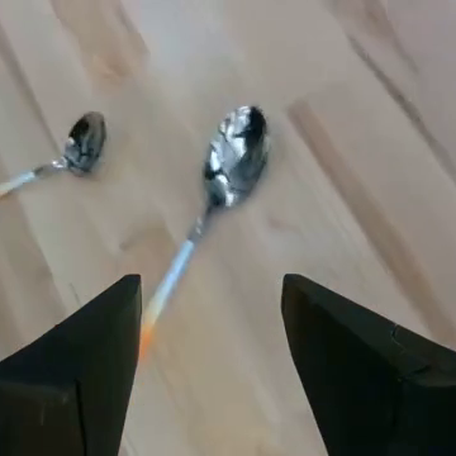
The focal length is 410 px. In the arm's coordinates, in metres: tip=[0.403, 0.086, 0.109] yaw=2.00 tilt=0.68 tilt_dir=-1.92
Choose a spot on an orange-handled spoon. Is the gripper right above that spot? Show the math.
Orange-handled spoon: at (215, 190)
Where the gripper would land: (312, 279)
Error right in the picture ≈ -0.045 m
Error up in the picture ≈ 0.046 m
Picture right, in the arm's axes = (cos(yaw), sin(yaw)) = (cos(2.00), sin(2.00)) = (-0.416, 0.909)
Picture up, in the arm's axes = (-sin(yaw), cos(yaw)) = (-0.909, -0.416)
Move = error right · picture right + error up · picture up = -0.045 · (-0.416, 0.909) + 0.046 · (-0.909, -0.416) = (-0.023, -0.060) m
Target = tip + move = (0.403, 0.086) + (-0.023, -0.060) = (0.380, 0.026) m
Length of the move = √((-0.023)² + (-0.060)²) = 0.064 m
Lined up (within 0.02 m)? 0.064 ≥ 0.02, so no
